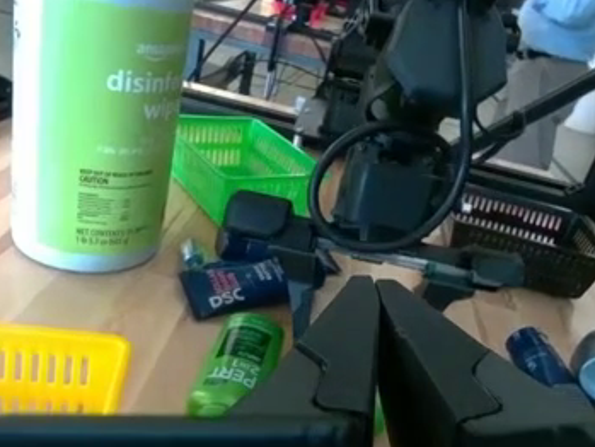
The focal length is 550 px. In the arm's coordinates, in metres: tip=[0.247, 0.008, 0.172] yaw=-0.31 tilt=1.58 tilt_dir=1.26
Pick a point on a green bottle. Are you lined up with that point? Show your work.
Green bottle: at (241, 362)
Where the gripper would land if lowered straight down: below the picture
Error right in the picture ≈ -0.024 m
Error up in the picture ≈ 0.170 m
Picture right, in the arm's axes = (cos(yaw), sin(yaw)) = (cos(-0.31), sin(-0.31)) = (0.952, -0.305)
Picture up, in the arm's axes = (-sin(yaw), cos(yaw)) = (0.305, 0.952)
Move = error right * picture right + error up * picture up = -0.024 * (0.952, -0.305) + 0.170 * (0.305, 0.952) = (0.029, 0.169) m
Target = tip + move = (0.247, 0.008) + (0.029, 0.169) = (0.276, 0.177) m
Distance to move = sqrt(0.029^2 + 0.169^2) = 0.171 m
Lined up (within 0.02 m)? 0.171 >= 0.02, so no
